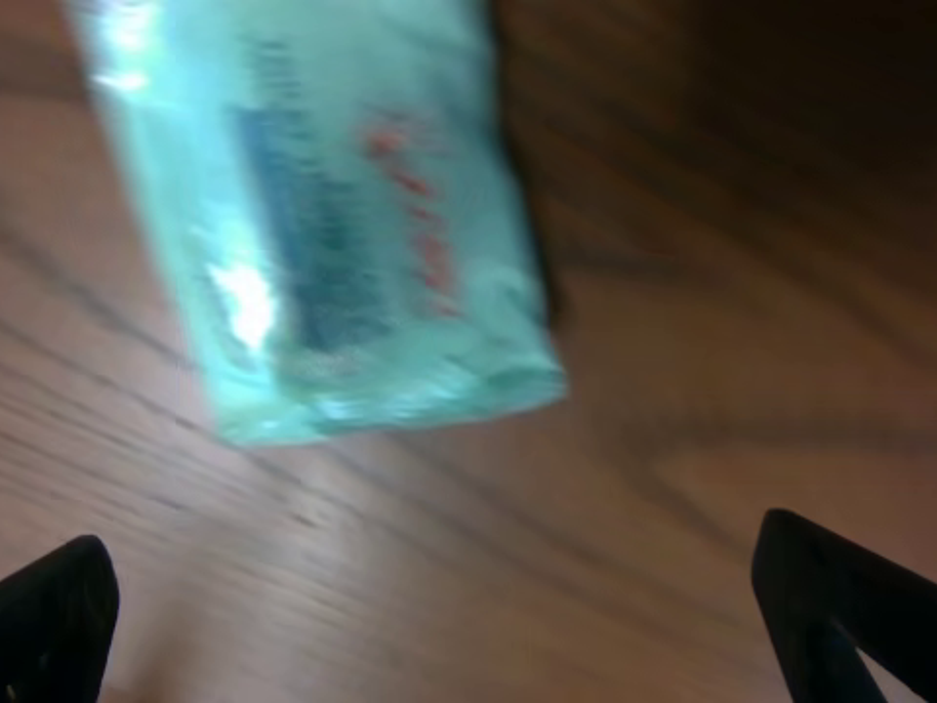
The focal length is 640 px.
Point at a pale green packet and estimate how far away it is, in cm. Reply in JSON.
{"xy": [301, 108], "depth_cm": 12.2}
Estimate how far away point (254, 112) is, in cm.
12.2
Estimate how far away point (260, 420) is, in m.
0.150
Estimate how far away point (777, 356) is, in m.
0.159
